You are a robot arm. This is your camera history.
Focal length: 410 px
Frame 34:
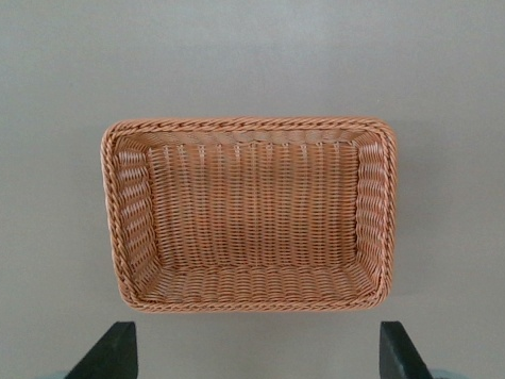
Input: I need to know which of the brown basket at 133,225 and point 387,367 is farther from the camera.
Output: the brown basket at 133,225
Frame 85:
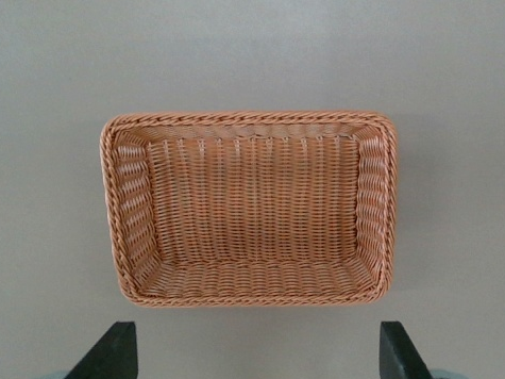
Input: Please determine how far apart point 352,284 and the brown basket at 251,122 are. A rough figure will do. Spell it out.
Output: twenty-four centimetres
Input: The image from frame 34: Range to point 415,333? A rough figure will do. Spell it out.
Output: fifty-nine centimetres
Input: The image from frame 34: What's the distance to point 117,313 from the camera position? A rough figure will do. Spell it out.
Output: sixty-one centimetres
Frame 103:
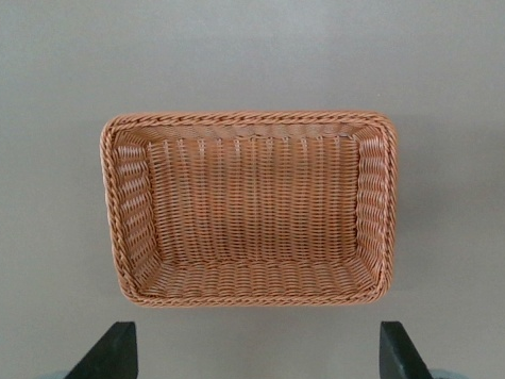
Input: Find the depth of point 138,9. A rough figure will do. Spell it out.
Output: fifty centimetres
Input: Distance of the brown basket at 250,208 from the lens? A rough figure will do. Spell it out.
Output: fifty-five centimetres
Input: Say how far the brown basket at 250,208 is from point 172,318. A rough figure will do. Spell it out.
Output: twenty centimetres
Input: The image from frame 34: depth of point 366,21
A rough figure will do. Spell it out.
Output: forty-nine centimetres
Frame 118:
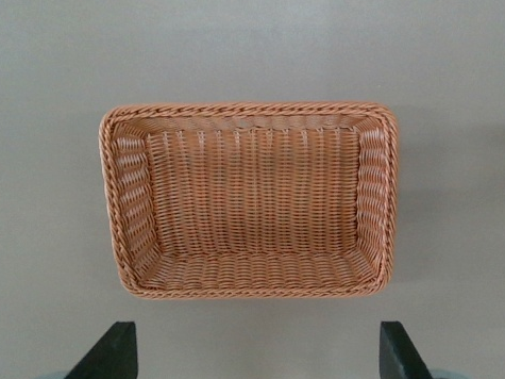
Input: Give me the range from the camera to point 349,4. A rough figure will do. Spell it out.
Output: forty-eight centimetres
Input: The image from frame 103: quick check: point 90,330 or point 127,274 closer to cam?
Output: point 127,274
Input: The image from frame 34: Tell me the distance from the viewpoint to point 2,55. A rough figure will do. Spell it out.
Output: fifty-three centimetres
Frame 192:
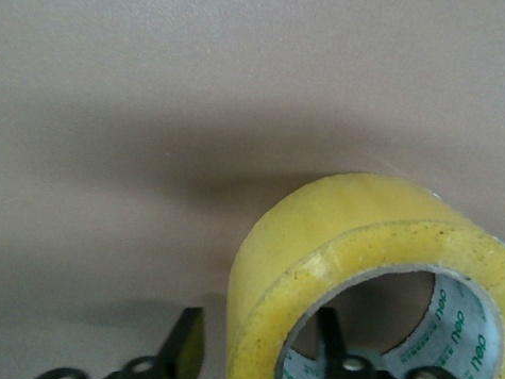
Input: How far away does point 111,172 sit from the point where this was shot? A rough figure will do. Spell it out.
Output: fifteen centimetres
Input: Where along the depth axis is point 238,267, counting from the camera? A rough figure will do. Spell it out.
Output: sixteen centimetres
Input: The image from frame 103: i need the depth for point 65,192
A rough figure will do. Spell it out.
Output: fifty-seven centimetres
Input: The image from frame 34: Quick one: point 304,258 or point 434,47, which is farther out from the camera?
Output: point 304,258
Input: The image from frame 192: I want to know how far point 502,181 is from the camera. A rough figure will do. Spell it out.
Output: sixteen centimetres
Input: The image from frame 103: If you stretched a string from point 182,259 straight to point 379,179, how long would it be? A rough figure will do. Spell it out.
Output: twenty-nine centimetres
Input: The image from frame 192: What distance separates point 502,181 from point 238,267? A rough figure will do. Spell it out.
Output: eleven centimetres
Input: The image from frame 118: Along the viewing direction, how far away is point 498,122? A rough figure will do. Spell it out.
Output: fifty centimetres
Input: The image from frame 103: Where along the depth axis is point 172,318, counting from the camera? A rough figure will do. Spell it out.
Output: sixty-one centimetres
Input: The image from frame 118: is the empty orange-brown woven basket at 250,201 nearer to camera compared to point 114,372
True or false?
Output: false
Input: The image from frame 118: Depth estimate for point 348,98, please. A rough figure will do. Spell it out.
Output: fifty-one centimetres
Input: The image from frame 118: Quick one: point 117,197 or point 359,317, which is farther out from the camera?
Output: point 359,317
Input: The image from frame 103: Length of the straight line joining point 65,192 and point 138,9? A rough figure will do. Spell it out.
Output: twenty-six centimetres
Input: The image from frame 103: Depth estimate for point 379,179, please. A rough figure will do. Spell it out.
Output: forty-nine centimetres
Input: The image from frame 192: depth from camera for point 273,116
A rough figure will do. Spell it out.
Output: fifteen centimetres
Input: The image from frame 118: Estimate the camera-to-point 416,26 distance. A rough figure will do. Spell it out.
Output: forty-eight centimetres
